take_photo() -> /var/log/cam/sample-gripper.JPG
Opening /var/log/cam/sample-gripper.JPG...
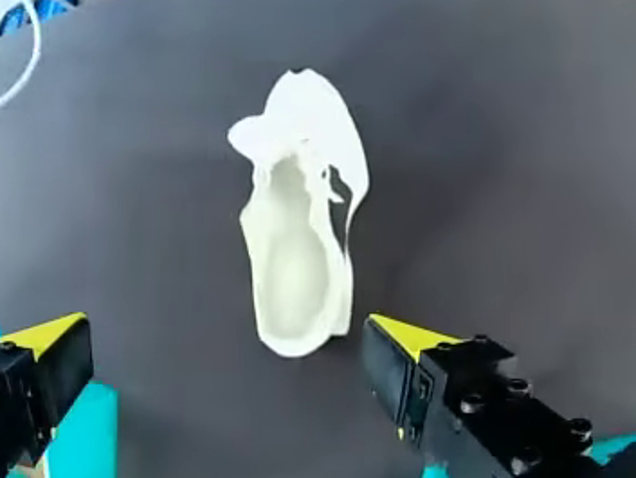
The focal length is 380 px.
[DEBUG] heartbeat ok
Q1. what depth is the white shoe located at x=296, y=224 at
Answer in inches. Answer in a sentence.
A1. By my estimate, the white shoe located at x=296, y=224 is 13.3 in from the camera.

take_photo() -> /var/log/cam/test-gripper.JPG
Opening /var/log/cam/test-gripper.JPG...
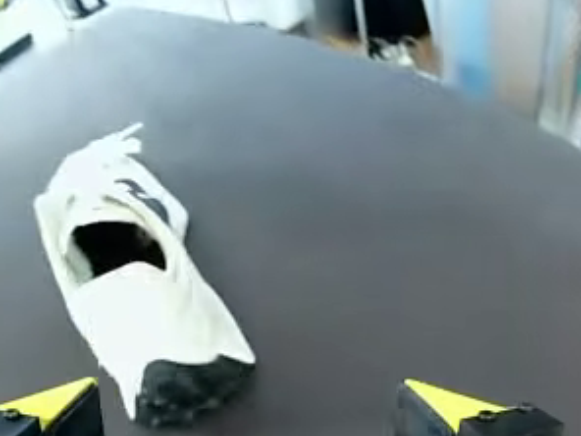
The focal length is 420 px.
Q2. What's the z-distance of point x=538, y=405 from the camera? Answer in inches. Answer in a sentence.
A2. Seen from the camera, point x=538, y=405 lies at a depth of 8.1 in.

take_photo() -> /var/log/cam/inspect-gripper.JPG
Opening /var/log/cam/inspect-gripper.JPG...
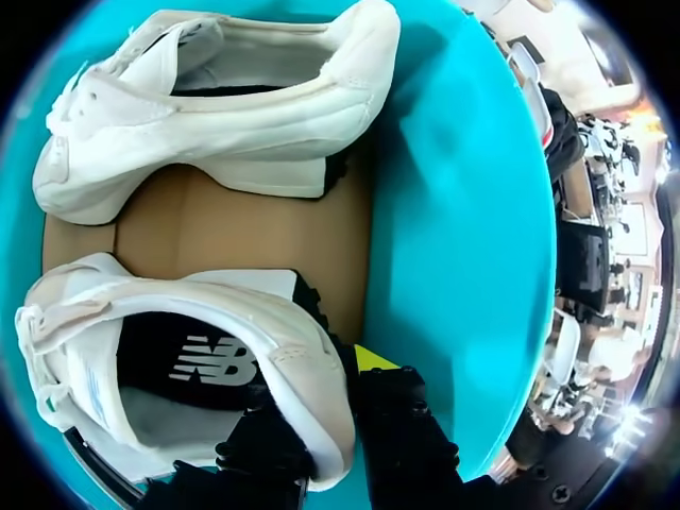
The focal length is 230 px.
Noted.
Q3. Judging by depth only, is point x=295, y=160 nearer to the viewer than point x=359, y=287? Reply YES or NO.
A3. YES.

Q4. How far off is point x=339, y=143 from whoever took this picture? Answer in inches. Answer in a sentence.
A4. From the lens, point x=339, y=143 is about 3.9 in away.

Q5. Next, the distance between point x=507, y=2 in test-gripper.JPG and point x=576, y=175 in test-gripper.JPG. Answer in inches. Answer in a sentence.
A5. Measured in 3D, the distance from point x=507, y=2 in test-gripper.JPG to point x=576, y=175 in test-gripper.JPG is 15.7 in.

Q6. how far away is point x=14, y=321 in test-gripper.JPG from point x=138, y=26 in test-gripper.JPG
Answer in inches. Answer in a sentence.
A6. Point x=138, y=26 in test-gripper.JPG and point x=14, y=321 in test-gripper.JPG are 28.6 in apart.

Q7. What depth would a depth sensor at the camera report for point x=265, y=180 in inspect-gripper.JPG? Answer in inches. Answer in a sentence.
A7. From the lens, point x=265, y=180 in inspect-gripper.JPG is about 5.1 in away.

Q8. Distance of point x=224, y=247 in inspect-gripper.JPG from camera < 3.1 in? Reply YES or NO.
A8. NO.

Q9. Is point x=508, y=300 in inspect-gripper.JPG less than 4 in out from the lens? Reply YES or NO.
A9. YES.

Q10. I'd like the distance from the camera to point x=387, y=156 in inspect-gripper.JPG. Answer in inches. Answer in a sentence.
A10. The camera's distance to point x=387, y=156 in inspect-gripper.JPG comes out to 6.1 in.

